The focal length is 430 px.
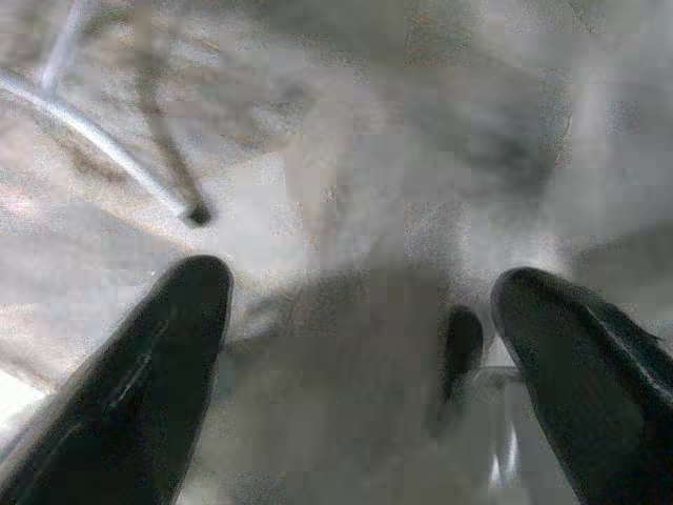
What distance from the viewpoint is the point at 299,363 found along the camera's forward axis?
23.81 inches

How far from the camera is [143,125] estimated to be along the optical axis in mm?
588

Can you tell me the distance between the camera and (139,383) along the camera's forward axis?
6.4 cm

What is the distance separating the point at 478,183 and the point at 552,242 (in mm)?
135

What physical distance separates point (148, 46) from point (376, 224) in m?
0.399

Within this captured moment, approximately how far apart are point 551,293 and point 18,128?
2.392ft

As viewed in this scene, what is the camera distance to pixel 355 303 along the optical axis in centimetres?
60.5

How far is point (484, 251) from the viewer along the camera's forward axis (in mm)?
604

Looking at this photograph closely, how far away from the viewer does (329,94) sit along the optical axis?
59.6cm

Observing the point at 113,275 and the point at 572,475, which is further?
the point at 113,275

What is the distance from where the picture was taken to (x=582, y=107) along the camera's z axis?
606 millimetres

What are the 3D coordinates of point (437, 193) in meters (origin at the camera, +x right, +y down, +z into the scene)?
(0.139, -0.084, 0.603)

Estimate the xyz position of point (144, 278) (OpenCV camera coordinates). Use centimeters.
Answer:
(-27.1, 3.5, 59.6)

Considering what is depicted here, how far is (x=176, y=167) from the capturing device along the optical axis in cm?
59.1

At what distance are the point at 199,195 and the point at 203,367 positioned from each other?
0.545m

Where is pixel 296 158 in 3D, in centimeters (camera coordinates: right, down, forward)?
(-6.0, -13.2, 59.9)

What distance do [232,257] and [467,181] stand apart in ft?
1.135

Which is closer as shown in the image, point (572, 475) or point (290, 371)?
point (572, 475)

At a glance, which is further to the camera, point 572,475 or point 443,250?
point 443,250

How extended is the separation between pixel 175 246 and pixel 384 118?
0.341m

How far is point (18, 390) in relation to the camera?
60.4cm
